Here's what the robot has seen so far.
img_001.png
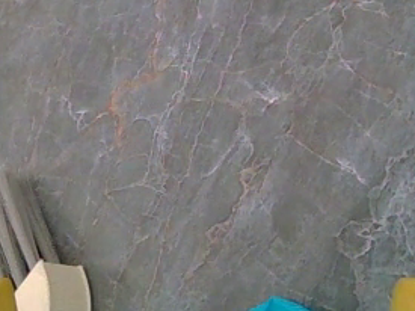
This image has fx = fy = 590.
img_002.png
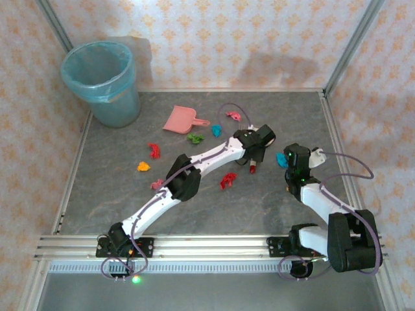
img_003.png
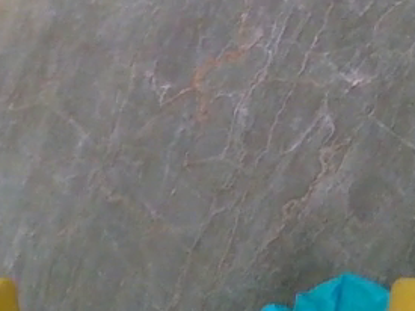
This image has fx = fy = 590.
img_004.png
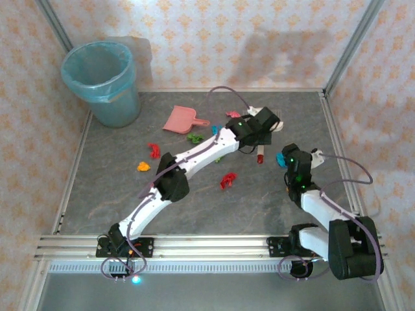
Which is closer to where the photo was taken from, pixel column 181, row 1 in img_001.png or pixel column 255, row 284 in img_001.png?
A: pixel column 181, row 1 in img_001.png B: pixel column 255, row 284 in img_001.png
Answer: B
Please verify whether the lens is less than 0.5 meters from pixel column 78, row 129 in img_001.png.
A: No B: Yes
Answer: B
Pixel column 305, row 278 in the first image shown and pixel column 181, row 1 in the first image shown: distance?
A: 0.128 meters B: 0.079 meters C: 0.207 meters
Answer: A
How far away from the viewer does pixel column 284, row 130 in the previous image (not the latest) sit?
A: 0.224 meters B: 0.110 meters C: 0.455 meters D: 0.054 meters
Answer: A
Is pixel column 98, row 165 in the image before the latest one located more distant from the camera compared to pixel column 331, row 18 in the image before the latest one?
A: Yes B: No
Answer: A
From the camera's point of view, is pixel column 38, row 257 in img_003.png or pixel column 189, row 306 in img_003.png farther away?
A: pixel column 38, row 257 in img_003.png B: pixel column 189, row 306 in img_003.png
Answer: A
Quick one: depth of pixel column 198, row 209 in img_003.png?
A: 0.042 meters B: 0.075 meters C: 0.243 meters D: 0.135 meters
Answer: C
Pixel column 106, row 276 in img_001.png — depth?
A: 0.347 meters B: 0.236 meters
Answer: B
